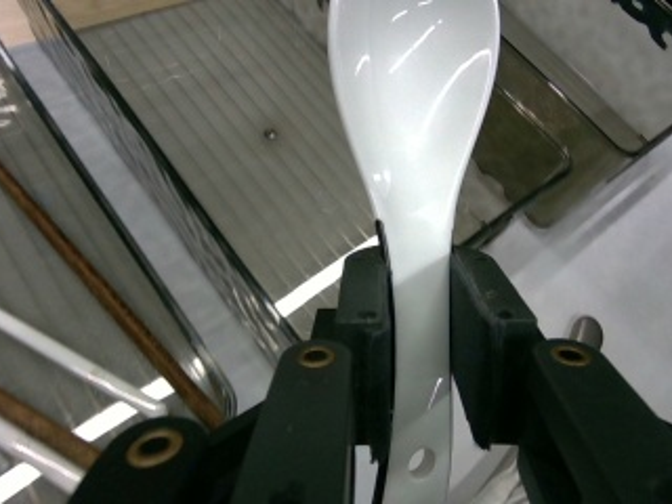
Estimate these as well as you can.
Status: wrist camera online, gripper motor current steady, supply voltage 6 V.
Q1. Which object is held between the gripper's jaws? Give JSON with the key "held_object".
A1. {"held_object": "white spoon"}

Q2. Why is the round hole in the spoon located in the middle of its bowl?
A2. It isn't; the hole is near the end of the spoon's handle.

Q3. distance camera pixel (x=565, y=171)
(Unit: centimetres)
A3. 19.5

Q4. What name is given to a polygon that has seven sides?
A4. A heptagon

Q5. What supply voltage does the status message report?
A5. 6 V

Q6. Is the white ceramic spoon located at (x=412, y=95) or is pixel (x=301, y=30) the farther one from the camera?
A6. pixel (x=301, y=30)

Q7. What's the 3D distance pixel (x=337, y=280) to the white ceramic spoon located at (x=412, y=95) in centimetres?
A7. 15.9

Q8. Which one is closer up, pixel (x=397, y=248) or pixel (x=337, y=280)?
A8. pixel (x=397, y=248)

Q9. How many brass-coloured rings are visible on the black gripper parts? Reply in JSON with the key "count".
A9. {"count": 3}

